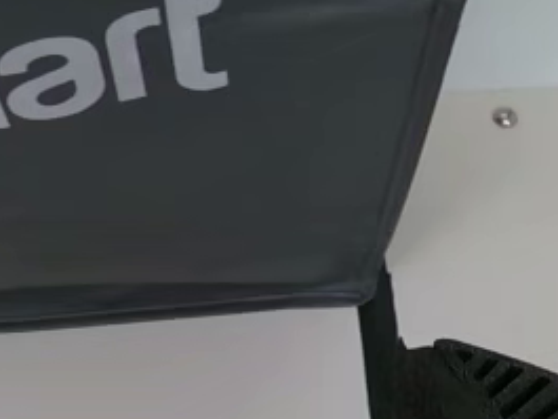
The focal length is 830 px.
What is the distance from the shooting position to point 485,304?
0.439 meters

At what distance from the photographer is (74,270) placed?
366 mm

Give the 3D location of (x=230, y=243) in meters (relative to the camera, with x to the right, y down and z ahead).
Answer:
(-0.022, 0.015, 0.364)

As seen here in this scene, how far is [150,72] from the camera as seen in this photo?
0.252 meters

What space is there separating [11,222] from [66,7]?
0.122 metres

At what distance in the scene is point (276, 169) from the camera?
0.314 metres

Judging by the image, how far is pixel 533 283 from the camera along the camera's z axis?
0.447m

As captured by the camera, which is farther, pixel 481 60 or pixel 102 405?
pixel 481 60

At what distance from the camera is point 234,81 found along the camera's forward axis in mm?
263

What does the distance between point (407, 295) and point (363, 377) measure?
0.052 m

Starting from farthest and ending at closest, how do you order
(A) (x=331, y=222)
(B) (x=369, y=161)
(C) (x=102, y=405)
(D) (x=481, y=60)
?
(D) (x=481, y=60) → (C) (x=102, y=405) → (A) (x=331, y=222) → (B) (x=369, y=161)

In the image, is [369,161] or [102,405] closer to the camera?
[369,161]

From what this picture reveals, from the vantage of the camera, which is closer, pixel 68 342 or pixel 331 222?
pixel 331 222

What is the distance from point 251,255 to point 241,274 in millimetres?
22

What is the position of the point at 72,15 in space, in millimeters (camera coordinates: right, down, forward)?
(-56, -52, 226)

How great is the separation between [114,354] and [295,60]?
21.2cm

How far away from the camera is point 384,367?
0.418 metres

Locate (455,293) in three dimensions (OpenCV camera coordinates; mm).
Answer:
(91, 45, 441)

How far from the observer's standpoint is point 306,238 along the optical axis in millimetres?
371

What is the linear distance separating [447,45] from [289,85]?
49 mm

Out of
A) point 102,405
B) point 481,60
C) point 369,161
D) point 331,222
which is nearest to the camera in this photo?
point 369,161

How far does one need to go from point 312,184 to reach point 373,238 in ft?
0.216

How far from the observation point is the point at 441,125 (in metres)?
0.497
